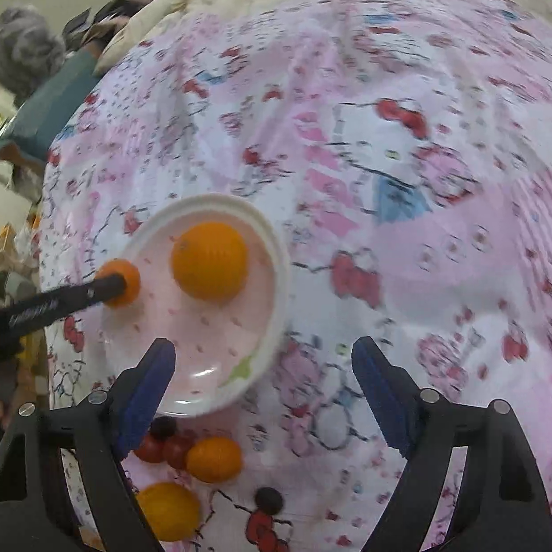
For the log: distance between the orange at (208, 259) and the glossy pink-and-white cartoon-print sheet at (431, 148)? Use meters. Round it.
0.21 m.
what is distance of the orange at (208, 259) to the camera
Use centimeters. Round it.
19 cm.
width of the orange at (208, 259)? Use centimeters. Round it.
6 cm.
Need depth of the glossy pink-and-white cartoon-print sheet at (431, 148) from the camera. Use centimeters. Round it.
19 cm.
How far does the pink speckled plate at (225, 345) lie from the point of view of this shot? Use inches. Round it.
9 in.
